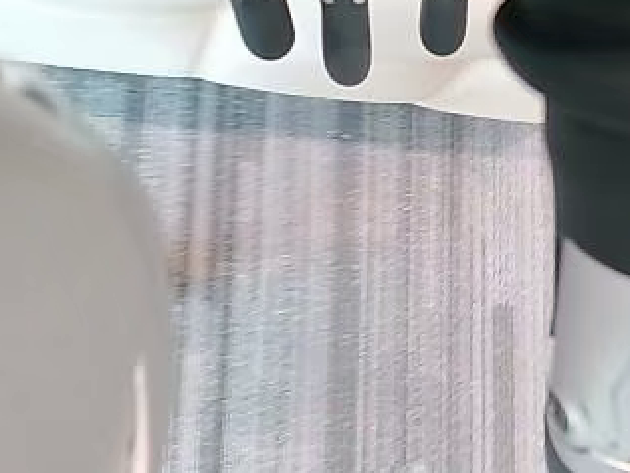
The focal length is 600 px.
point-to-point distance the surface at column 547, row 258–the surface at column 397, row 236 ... 21.3 cm
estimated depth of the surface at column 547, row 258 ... 72.3 cm
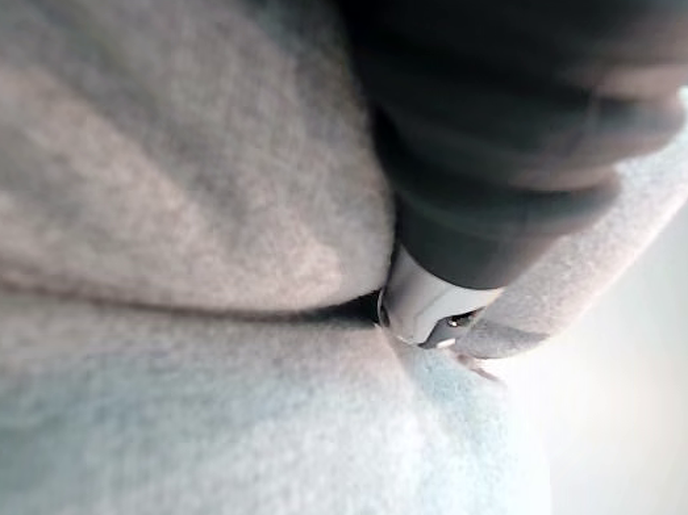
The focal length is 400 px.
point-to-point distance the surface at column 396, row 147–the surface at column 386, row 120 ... 0.5 cm
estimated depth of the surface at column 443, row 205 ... 6.6 cm
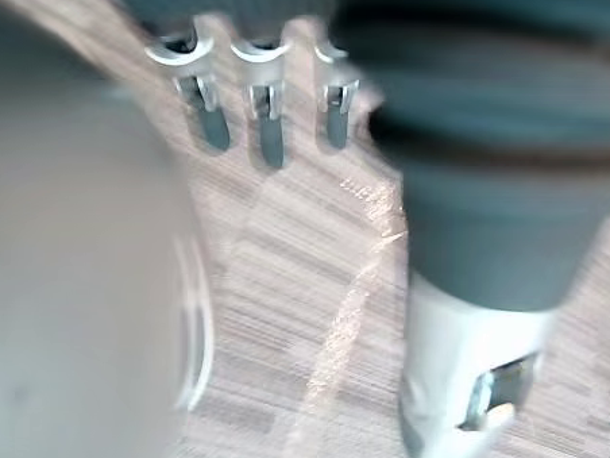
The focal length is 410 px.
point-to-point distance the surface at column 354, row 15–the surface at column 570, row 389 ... 112.3 cm
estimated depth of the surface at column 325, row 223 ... 69.3 cm
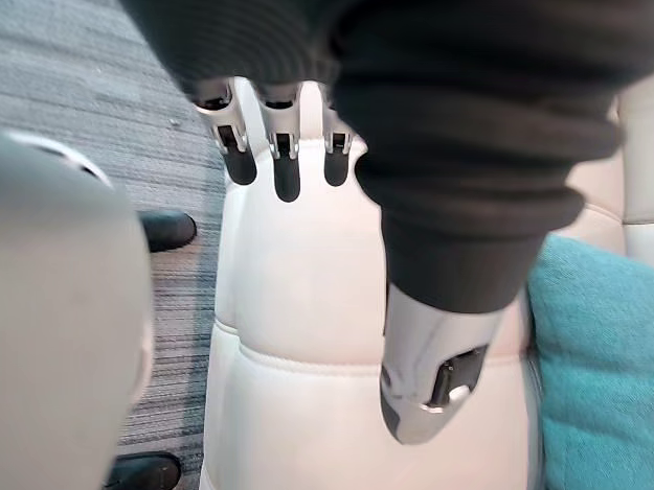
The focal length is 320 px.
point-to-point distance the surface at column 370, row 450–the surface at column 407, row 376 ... 24.9 cm
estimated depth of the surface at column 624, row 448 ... 26.9 cm
